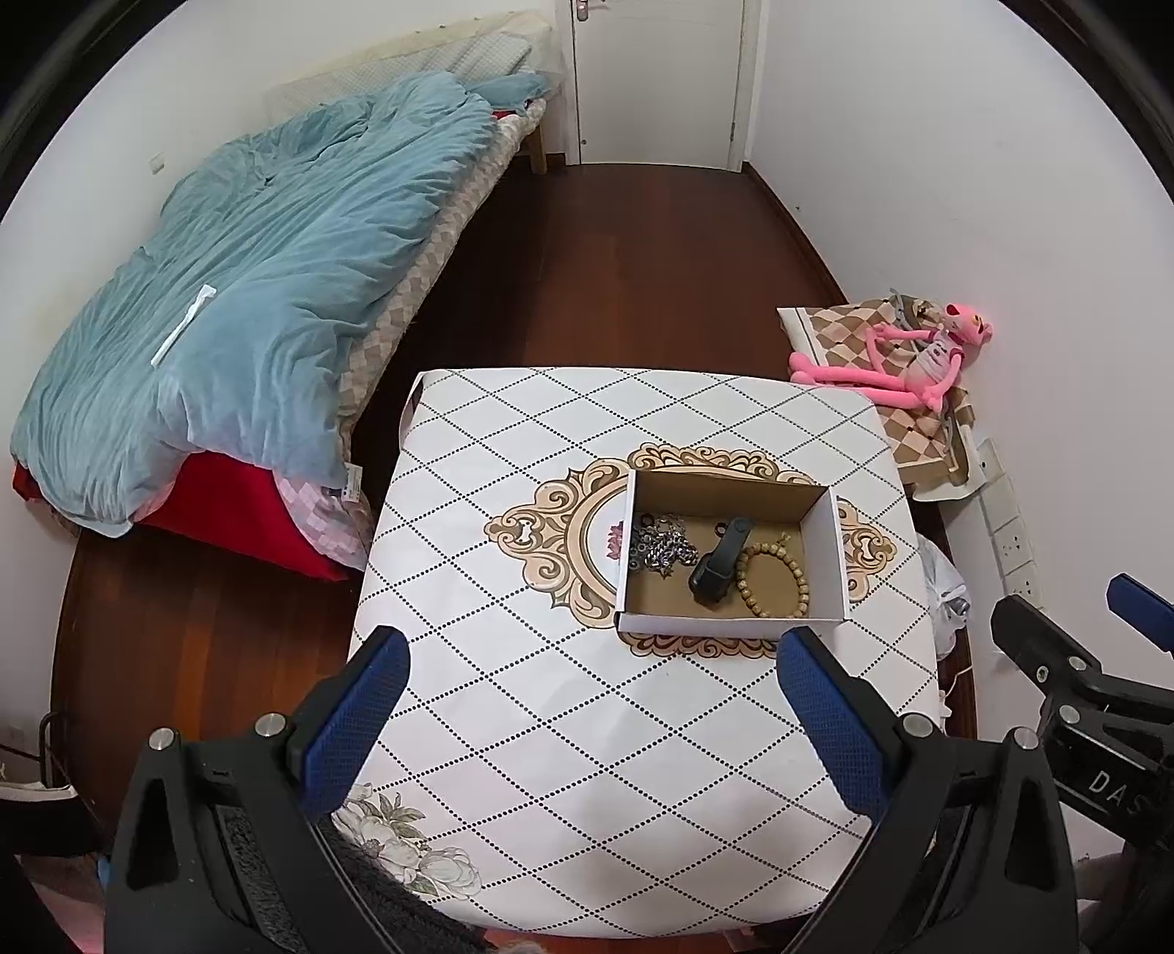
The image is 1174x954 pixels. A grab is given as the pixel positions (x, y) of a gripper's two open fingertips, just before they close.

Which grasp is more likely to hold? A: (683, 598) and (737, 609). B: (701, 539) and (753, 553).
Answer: B

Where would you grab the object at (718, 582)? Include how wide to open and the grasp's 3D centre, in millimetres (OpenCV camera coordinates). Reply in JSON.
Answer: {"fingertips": [[693, 556], [745, 569]], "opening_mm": 47, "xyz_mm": [109, 54, 368]}

